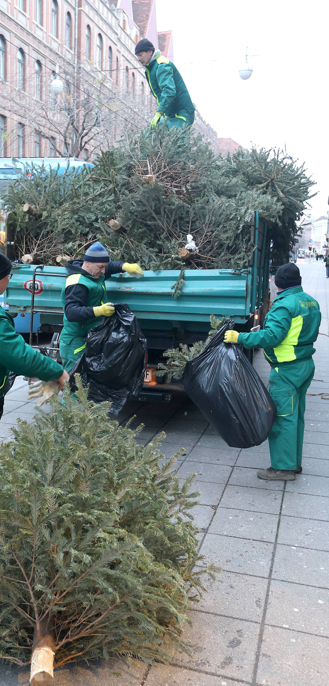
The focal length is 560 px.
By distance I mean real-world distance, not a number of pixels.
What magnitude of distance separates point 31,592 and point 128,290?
10.5ft

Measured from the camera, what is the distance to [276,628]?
8.59ft

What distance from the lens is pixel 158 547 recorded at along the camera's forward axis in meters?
2.40

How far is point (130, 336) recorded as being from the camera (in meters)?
4.56

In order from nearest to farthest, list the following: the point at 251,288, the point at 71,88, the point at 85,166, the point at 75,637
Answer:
the point at 75,637, the point at 251,288, the point at 85,166, the point at 71,88

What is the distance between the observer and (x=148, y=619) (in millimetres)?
2145

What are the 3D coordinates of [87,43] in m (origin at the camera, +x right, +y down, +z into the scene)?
(-4.60, -17.92, 33.55)

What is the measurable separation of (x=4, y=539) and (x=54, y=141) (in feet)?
83.6

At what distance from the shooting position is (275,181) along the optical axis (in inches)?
248

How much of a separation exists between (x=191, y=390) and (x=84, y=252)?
6.81 ft

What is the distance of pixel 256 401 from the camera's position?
3.94 m

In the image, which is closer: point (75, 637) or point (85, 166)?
point (75, 637)

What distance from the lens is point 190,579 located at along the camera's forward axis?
2.61m

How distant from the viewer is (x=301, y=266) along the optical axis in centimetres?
5936

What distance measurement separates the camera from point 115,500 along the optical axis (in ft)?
7.20

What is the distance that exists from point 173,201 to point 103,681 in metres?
4.03

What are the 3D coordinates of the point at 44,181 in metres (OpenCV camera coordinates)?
(-1.25, -1.67, 5.80)

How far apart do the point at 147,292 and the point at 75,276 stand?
2.16 feet

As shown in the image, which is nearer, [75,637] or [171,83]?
[75,637]

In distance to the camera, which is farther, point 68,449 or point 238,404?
point 238,404

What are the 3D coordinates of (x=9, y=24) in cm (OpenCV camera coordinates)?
(-698, -1429, 2517)

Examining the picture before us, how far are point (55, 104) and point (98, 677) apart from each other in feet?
77.4

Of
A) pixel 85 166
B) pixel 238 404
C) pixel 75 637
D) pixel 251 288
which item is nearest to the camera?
pixel 75 637
